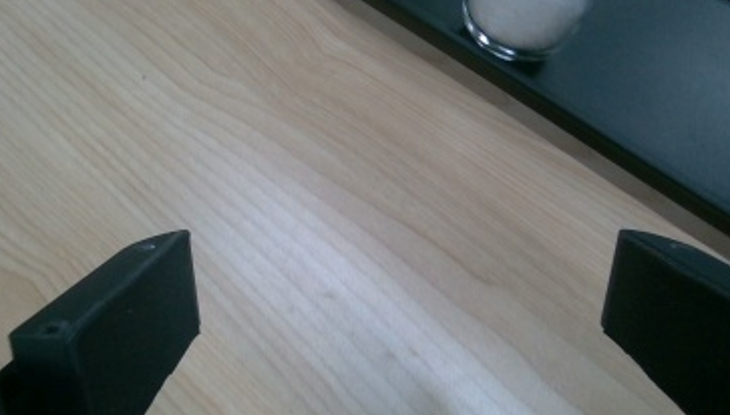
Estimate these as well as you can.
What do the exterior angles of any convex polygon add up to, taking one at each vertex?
They always add up to 360 degrees.
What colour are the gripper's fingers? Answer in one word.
Black
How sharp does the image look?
Slightly soft and grainy
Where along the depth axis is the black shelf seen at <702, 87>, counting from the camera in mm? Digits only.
236
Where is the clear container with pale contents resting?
It is resting on the dark flat surface near the top right.
